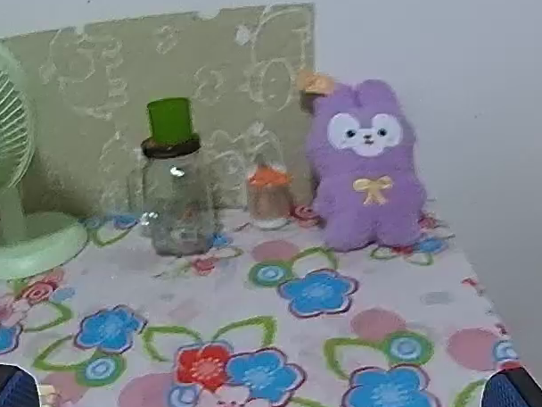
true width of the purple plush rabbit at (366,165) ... 13.0 cm
